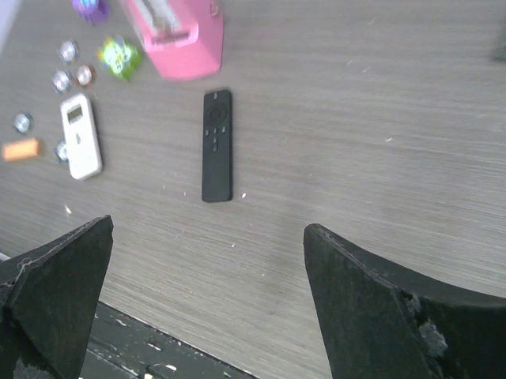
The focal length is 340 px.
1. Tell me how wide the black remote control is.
38 millimeters
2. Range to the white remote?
500 millimeters
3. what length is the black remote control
148 millimeters
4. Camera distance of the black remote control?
435 millimeters
